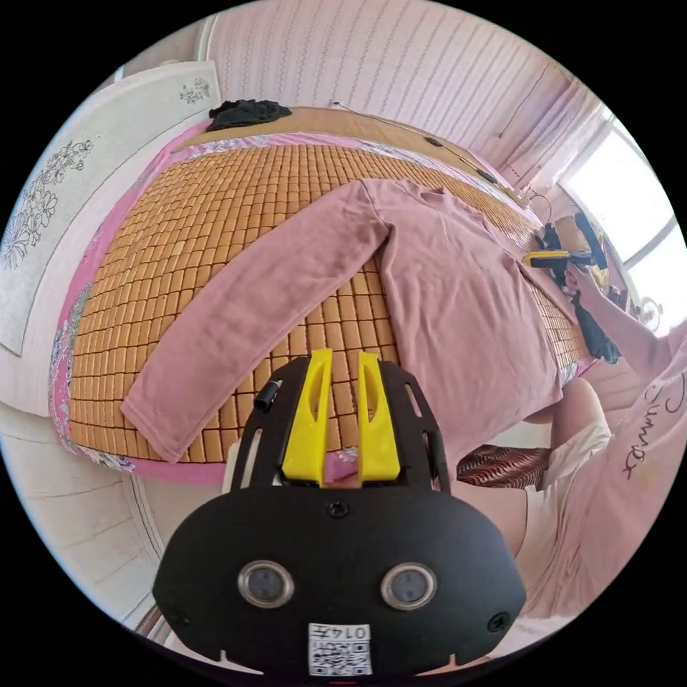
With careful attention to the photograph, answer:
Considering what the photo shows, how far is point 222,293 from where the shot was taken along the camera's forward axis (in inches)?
11.16

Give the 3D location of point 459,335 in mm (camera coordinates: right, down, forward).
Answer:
(208, -28, 340)

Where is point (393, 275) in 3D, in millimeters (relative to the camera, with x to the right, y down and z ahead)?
(85, -136, 350)

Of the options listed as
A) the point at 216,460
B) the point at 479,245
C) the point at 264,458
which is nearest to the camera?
the point at 264,458

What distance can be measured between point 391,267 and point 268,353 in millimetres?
264

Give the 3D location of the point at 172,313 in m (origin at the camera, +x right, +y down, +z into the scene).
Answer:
(-0.287, -0.062, 0.258)

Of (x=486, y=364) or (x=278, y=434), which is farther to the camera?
(x=486, y=364)

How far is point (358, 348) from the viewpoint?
0.30m

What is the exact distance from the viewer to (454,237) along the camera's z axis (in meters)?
0.45

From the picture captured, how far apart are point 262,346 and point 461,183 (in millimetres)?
1124

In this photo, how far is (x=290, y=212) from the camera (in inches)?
14.49

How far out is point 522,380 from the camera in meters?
0.36

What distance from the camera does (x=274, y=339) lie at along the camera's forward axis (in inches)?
10.97

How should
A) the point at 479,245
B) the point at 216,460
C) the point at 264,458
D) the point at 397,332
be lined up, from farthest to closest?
the point at 479,245
the point at 397,332
the point at 216,460
the point at 264,458

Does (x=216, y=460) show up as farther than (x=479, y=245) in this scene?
No

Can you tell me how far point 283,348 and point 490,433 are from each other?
416mm

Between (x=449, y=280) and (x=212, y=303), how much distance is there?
44.5 centimetres

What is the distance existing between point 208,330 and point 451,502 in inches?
13.06

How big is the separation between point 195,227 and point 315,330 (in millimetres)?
370

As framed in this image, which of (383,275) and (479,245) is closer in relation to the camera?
(383,275)

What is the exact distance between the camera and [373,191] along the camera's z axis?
1.393 feet

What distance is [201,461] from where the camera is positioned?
8.28 inches

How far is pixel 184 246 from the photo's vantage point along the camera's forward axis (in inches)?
11.67
